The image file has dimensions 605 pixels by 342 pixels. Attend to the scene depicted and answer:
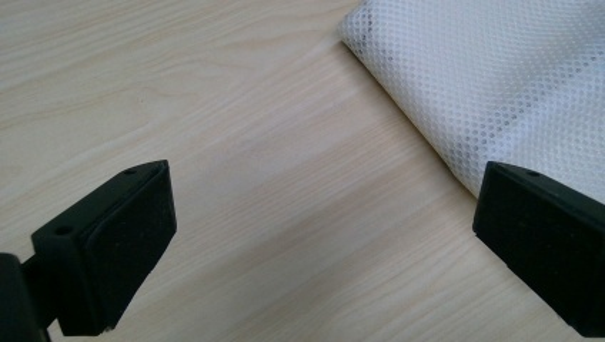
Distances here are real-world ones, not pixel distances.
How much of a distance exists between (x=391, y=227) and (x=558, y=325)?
101mm

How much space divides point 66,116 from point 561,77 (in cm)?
30.5

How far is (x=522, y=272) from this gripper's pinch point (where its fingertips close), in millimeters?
62

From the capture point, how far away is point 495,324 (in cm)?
16.2

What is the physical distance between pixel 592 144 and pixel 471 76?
90 millimetres

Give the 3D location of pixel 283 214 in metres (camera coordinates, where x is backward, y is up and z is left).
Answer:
(-0.174, -0.024, 0.011)

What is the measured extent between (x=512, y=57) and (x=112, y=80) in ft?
0.834

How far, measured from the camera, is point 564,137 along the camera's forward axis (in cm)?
19.2

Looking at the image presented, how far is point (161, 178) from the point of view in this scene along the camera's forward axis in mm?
82

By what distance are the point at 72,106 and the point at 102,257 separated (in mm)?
169

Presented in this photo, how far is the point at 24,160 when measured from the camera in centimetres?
17.3

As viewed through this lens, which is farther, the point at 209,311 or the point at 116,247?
the point at 209,311

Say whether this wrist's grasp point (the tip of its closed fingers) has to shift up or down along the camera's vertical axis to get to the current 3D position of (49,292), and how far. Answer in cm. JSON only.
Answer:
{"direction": "down", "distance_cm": 2.0}

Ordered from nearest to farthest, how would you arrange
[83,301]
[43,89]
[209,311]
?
[83,301], [209,311], [43,89]

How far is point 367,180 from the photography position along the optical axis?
18.2cm

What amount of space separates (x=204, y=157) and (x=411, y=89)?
12.8 centimetres

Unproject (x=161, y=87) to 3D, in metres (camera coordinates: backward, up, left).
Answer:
(-0.192, 0.052, 0.087)

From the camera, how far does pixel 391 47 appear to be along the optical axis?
18.7 centimetres

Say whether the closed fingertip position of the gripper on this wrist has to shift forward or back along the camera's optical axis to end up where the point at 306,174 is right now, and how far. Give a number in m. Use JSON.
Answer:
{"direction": "forward", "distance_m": 0.069}

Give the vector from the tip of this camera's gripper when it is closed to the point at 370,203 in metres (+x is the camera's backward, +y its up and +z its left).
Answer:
(-0.067, -0.016, -0.029)

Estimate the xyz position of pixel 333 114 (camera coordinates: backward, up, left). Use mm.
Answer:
(-193, 35, -19)

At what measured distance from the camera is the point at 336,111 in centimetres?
19.4

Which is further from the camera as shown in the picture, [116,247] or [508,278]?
[508,278]

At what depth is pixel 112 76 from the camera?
0.629 feet

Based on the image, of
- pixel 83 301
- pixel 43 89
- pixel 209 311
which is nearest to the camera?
pixel 83 301

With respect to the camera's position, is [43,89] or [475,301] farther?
[43,89]

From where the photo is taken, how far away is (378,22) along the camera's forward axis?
18.8cm
